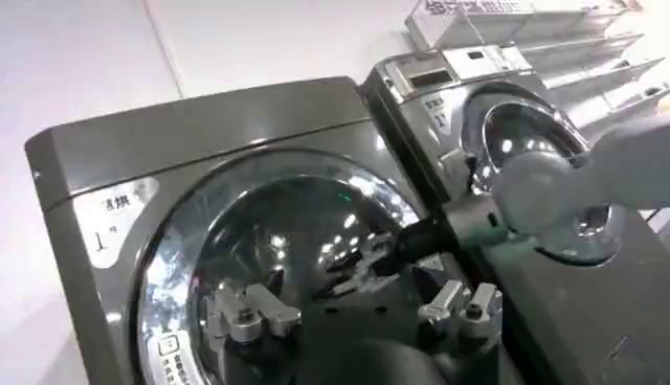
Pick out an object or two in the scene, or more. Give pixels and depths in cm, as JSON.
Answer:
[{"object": "door", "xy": [284, 241], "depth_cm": 63.0}]

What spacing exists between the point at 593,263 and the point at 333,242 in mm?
641

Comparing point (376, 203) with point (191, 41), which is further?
point (191, 41)

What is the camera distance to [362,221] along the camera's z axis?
0.691 metres

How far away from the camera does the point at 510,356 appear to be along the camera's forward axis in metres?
0.704

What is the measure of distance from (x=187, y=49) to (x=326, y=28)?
2.757 feet

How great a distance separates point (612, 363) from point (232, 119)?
91.5cm

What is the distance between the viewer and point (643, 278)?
854 mm

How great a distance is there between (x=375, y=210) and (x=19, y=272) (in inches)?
46.79

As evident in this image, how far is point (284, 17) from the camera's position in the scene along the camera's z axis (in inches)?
79.57

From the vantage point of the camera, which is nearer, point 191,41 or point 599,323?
point 599,323

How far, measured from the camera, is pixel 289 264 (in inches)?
24.50

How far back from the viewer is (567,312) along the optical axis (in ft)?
2.378

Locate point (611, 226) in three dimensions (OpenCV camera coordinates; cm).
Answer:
(71.6, 7.7, 88.9)

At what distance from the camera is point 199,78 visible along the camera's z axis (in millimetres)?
1647

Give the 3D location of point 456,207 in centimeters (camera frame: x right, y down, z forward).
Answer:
(13.9, 1.2, 39.8)

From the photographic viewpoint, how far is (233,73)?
172.9 centimetres

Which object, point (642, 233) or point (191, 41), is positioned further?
point (191, 41)
